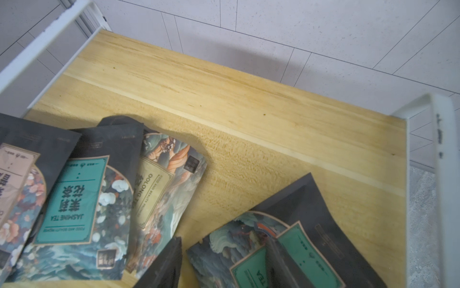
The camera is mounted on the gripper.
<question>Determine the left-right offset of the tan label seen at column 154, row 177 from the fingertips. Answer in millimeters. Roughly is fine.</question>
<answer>left 47 mm</answer>
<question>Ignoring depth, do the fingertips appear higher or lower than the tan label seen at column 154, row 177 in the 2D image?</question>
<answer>lower</answer>
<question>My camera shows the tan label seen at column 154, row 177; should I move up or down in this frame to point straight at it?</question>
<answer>up</answer>
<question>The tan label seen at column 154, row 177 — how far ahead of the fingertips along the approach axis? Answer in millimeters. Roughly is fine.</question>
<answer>about 26 mm</answer>
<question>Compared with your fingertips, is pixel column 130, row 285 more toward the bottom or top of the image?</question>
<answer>bottom</answer>
